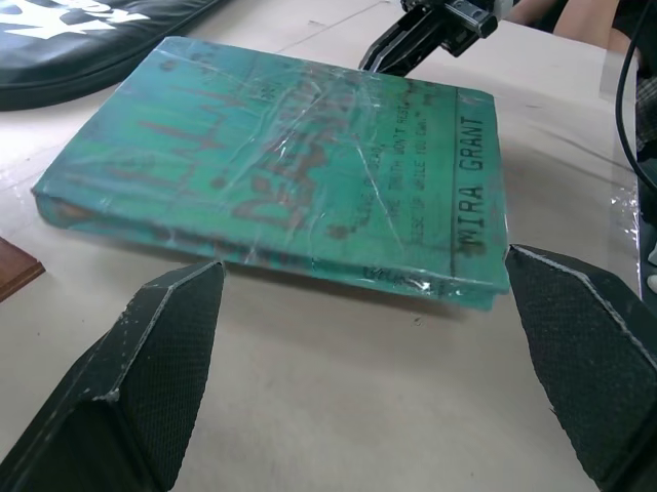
the surface at (274, 37) to the surface at (99, 38) straight line (centimeters) = 17.1
farther target (the surface at (20, 26), the surface at (440, 272)) = surface at (20, 26)
further back: the surface at (366, 466) or the surface at (4, 122) = surface at (4, 122)
